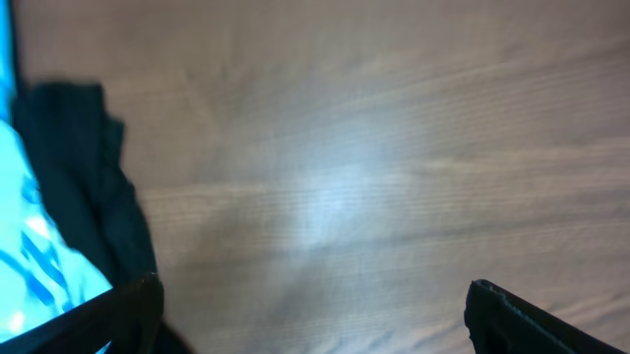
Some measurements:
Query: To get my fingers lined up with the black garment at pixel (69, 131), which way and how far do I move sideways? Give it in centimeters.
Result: 22.3 centimeters left.
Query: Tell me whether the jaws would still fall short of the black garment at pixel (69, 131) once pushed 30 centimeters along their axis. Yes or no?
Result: No.
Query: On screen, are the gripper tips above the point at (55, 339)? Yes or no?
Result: Yes.
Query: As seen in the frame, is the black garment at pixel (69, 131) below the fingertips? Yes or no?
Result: No.
